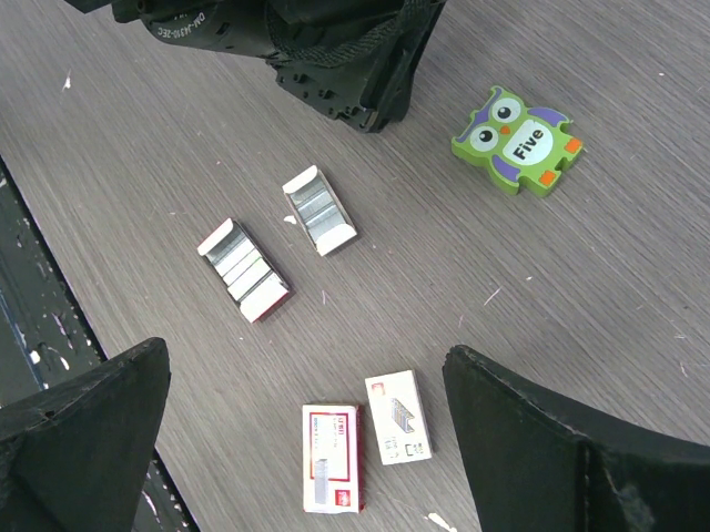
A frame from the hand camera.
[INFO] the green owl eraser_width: 67 millimeters
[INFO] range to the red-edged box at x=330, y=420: 319 millimeters
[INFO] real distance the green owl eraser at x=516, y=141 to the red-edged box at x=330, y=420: 218 millimeters
